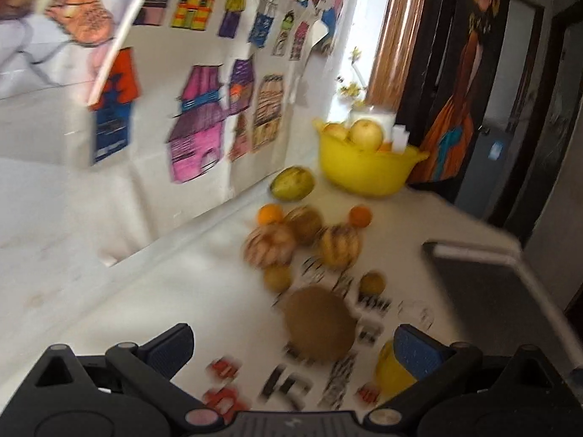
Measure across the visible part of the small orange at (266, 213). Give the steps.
Physical size: about 3.1 cm
Edges: (257, 215), (282, 212)
Apparent size = sqrt((282 - 257)^2 + (215 - 212)^2) = 25 px
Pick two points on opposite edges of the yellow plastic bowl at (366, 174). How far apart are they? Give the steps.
Physical size: about 16.3 cm
Edges: (319, 160), (409, 174)
Apparent size = sqrt((409 - 319)^2 + (174 - 160)^2) = 91 px
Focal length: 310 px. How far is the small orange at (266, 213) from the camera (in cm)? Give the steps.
Depth = focal length * physical size / apparent size = 310 * 3.1 / 25 = 38.4 cm
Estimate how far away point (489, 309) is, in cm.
33.4
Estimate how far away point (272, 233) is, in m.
0.302
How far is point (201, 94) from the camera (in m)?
0.249
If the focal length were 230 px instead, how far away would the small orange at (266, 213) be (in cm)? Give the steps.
Depth = focal length * physical size / apparent size = 230 * 3.1 / 25 = 28.5 cm
